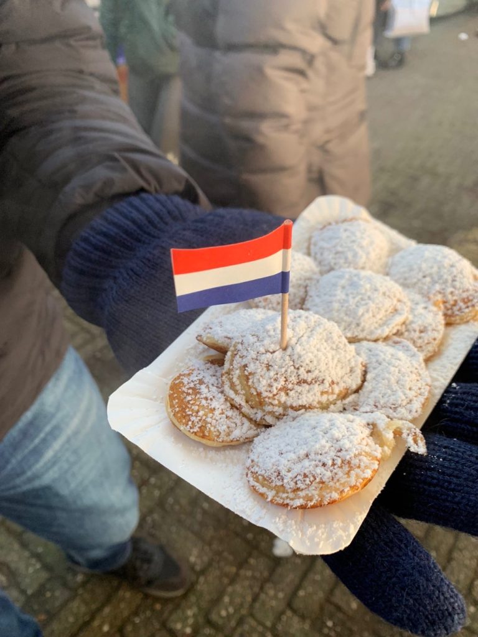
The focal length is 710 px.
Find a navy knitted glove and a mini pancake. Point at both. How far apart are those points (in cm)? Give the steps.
Navy knitted glove: at (144, 268), depth ~ 34.5 cm
Mini pancake: at (323, 456), depth ~ 27.2 cm
Difference across the image ~ 11.0 cm
Depth difference = 34.5 - 27.2 = 7.3 cm
Distance = sqrt(difference across the image**2 + depth difference**2) = sqrt(11.0**2 + 7.3**2) = 13.2 cm
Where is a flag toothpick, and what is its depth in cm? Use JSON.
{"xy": [285, 284], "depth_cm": 28.0}
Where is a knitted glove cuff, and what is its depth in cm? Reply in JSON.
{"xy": [117, 245], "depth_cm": 35.1}
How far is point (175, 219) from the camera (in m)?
0.367
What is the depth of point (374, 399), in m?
0.295
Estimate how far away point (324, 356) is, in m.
0.294
